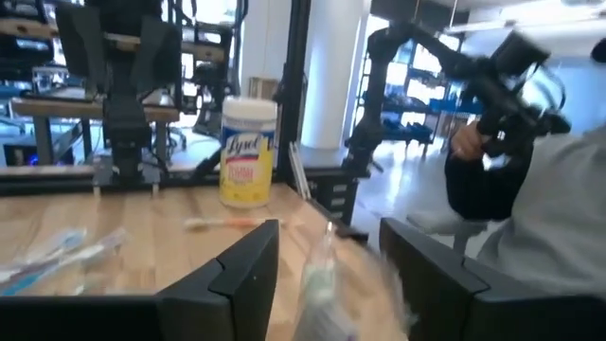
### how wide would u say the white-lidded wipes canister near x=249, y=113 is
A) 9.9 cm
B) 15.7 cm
A

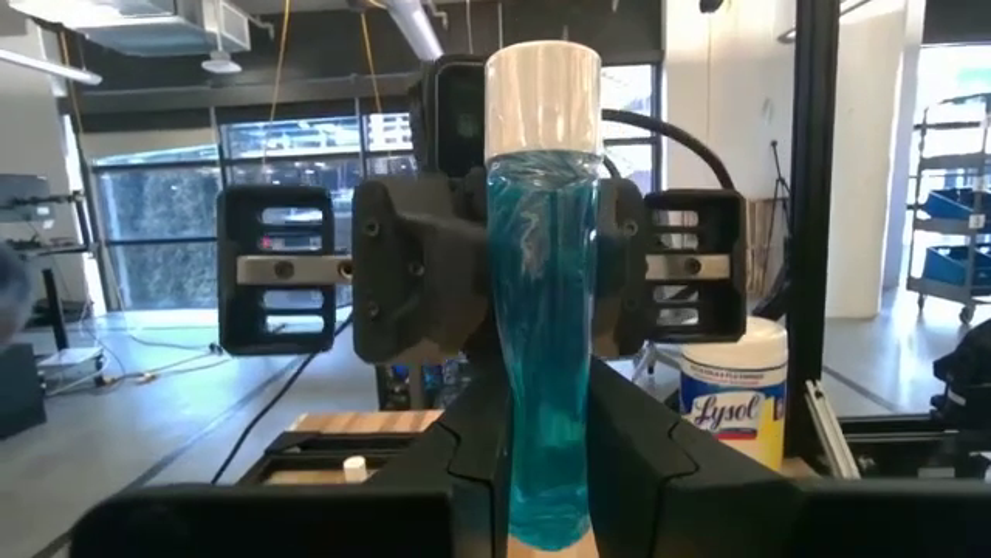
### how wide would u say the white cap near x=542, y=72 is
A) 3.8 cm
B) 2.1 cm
B

